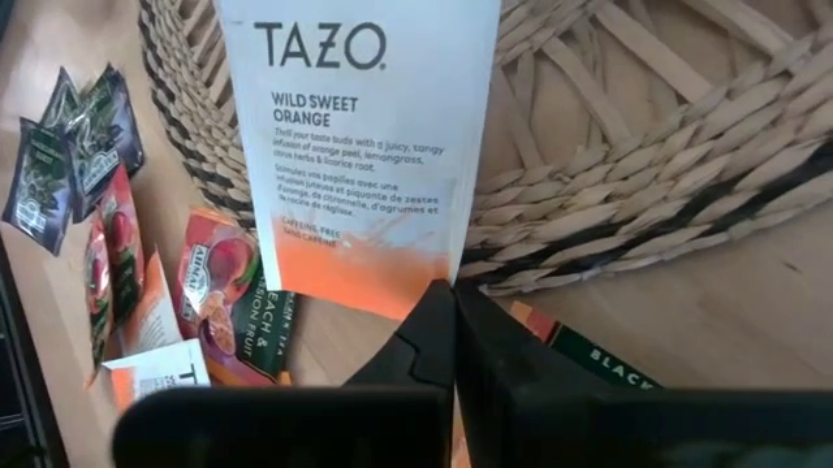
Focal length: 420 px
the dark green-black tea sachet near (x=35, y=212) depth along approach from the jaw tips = 17.0 centimeters
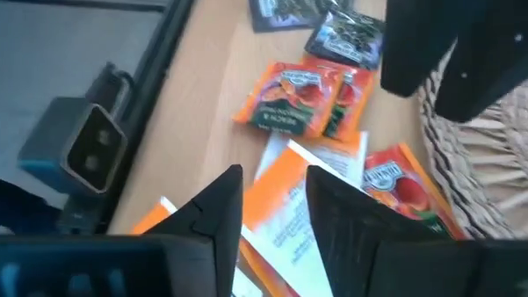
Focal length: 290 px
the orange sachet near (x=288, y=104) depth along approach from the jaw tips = 11.0 centimeters
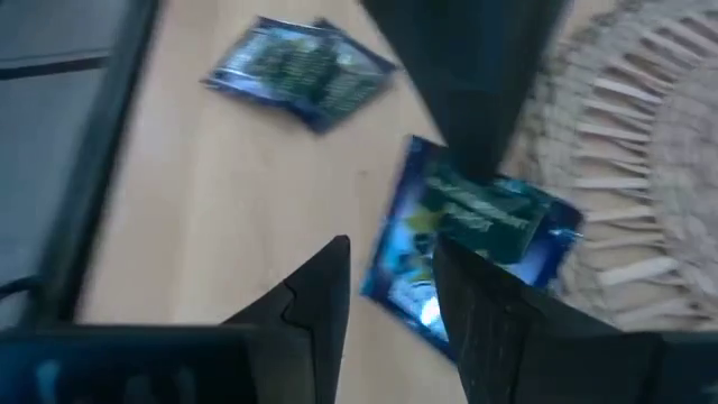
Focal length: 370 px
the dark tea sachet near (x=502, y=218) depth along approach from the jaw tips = 1.4 centimeters
